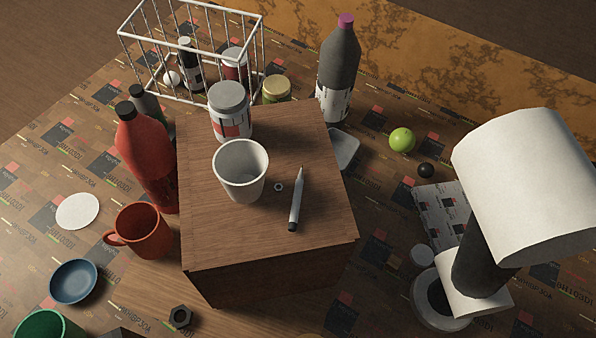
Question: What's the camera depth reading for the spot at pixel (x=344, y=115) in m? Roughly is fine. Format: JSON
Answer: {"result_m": 0.93}

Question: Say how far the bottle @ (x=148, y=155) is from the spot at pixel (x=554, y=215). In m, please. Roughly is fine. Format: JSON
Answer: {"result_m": 0.58}

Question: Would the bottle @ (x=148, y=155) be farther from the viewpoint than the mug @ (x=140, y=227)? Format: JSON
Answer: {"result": false}

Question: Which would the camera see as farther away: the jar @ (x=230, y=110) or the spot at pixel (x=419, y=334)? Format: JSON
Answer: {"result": "spot at pixel (x=419, y=334)"}

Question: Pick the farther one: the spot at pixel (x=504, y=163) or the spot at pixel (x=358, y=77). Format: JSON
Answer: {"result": "spot at pixel (x=358, y=77)"}

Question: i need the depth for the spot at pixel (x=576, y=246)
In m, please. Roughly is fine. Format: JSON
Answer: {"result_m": 0.29}

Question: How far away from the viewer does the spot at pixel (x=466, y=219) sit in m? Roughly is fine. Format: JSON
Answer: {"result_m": 0.83}

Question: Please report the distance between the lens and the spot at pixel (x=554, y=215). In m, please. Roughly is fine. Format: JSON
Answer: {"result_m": 0.25}

